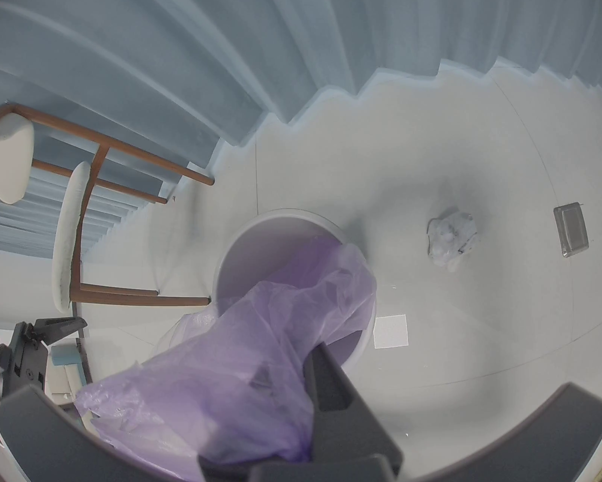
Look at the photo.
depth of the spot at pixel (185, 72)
approx. 13.2 inches

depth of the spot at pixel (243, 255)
approx. 11.8 inches

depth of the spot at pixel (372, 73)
approx. 16.8 inches

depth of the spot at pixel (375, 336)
approx. 15.3 inches

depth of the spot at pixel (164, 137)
approx. 19.2 inches

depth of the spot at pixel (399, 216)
approx. 15.9 inches

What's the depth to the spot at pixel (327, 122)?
approx. 20.1 inches

